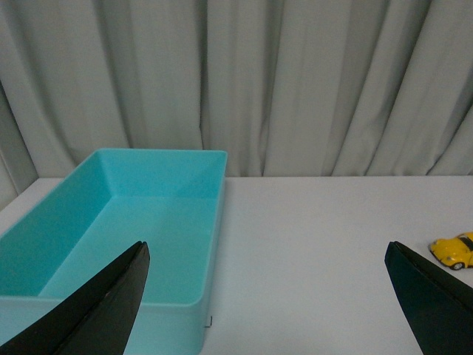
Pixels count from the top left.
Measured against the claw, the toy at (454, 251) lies right.
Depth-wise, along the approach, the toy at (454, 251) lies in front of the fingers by 9.2 in.
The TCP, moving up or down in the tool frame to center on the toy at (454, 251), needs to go 8.9 in down.
